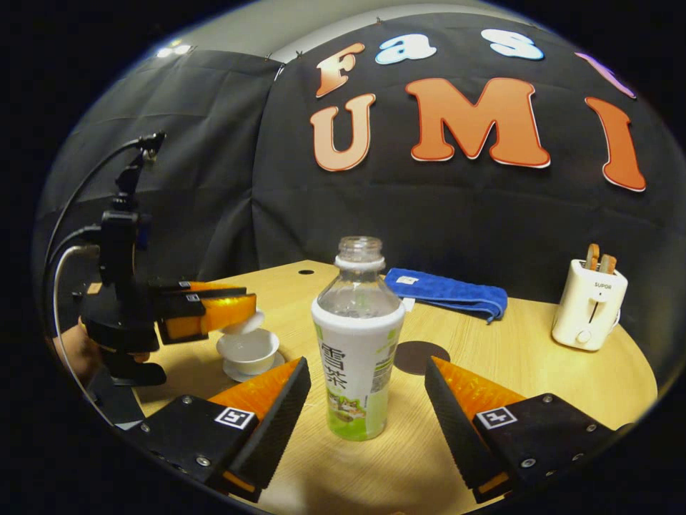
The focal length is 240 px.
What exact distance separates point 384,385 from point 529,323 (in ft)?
1.343

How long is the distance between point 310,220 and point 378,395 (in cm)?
76.5

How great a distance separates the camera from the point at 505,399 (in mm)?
71

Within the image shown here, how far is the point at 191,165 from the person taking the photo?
84.7cm

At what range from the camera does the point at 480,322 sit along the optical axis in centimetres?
38.9

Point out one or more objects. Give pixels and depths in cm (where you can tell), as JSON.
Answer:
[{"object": "uncapped water bottle", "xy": [357, 343]}, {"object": "wooden table", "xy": [550, 386]}, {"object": "open white teacup", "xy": [248, 350]}, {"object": "dark round coaster", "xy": [420, 356], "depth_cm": 30.1}, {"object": "folded blue towel", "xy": [450, 292], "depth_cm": 47.2}, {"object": "white toaster", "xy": [589, 307]}]

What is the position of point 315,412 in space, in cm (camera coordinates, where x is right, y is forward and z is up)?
(-3.7, 20.6, -19.7)

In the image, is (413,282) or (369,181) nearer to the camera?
(413,282)

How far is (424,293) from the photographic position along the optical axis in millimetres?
494

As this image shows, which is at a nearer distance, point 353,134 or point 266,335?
point 266,335

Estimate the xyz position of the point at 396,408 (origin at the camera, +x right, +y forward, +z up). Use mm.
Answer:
(56, 204, -193)

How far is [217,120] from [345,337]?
4.208ft

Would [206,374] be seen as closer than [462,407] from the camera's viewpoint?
No

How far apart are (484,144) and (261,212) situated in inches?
37.29

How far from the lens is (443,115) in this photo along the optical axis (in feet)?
1.471

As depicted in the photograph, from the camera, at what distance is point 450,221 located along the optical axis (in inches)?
20.78

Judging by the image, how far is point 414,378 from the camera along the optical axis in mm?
253

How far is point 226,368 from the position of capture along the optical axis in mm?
258
